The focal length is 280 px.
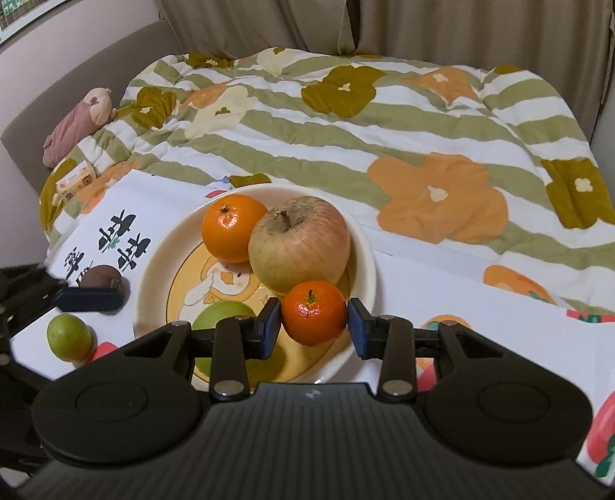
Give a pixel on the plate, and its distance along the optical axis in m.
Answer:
[153,269], 0.231 m

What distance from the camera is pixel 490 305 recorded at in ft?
0.622

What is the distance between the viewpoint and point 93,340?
0.226m

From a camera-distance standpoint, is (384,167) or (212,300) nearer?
(212,300)

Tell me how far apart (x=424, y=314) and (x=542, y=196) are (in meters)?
0.450

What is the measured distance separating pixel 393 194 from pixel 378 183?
0.037m

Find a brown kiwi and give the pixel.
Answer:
(102, 280)

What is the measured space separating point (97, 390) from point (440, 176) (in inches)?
22.75

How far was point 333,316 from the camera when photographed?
0.128m

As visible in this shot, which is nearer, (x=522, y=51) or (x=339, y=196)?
(x=339, y=196)

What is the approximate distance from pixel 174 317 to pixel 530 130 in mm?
859

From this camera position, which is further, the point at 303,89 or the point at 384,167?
the point at 303,89

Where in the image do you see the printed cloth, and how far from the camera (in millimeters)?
(480, 307), 191 millimeters

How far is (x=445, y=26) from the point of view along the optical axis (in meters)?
0.764

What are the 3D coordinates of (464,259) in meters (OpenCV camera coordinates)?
(0.142, 0.021, 0.239)

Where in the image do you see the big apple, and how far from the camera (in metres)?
[300,246], 0.174 metres

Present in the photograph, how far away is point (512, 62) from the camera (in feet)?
2.390

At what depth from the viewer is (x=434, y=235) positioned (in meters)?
0.446

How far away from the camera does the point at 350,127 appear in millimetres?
667

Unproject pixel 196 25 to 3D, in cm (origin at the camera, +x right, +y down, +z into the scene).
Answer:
(-63.1, -115.7, 115.8)

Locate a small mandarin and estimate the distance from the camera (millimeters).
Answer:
(314, 312), 126 millimeters

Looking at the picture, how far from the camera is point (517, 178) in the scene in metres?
0.446

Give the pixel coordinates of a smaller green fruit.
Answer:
(70, 337)
